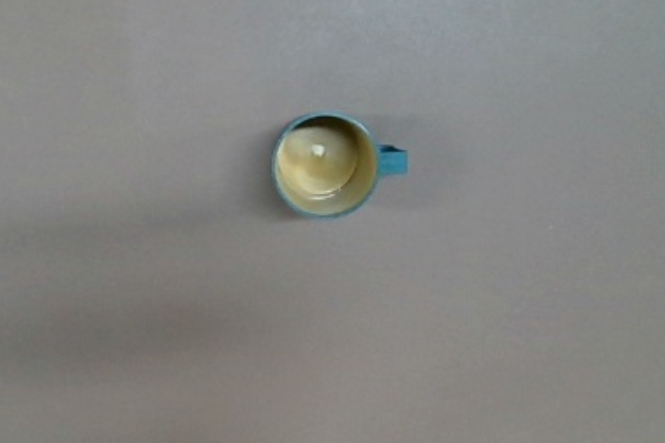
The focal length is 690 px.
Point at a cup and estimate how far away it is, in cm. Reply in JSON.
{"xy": [328, 163], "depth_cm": 60.7}
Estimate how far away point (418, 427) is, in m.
0.67
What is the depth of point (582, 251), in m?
0.62
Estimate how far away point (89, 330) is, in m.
0.66
